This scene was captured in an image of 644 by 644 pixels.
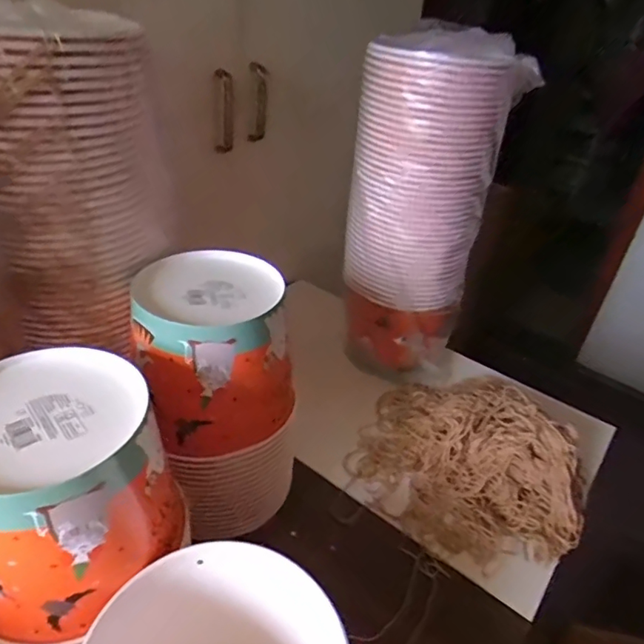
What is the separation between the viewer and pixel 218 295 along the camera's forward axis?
46.2 cm

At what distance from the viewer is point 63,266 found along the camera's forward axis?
0.43 m

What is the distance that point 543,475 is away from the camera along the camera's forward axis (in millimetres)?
587

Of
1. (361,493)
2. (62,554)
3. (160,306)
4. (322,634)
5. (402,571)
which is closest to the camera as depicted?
(62,554)

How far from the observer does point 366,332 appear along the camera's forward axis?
2.372 ft

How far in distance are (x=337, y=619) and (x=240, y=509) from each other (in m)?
0.21

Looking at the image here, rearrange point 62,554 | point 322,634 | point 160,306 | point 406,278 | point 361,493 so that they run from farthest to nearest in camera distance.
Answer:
point 406,278 > point 361,493 > point 160,306 > point 322,634 > point 62,554

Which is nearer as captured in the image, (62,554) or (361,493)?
(62,554)

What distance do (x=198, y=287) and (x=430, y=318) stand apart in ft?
1.25

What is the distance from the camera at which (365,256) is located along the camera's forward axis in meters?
0.68

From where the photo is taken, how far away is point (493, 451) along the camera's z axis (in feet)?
1.96

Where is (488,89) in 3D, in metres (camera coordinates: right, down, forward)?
(0.182, -0.255, 0.564)

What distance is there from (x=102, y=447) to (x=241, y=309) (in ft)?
0.55

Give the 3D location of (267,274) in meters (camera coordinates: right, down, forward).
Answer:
(-0.050, -0.044, 0.479)

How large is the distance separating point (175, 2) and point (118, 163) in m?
0.41

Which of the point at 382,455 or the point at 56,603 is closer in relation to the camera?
the point at 56,603

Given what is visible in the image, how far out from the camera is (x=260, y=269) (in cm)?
48.5

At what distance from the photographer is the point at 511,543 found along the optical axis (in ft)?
1.82

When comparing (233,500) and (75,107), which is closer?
(75,107)

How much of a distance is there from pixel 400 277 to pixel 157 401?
354 millimetres

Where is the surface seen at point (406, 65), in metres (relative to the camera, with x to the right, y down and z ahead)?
(0.089, -0.270, 0.544)

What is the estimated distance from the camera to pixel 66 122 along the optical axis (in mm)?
373

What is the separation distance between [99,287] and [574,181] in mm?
497
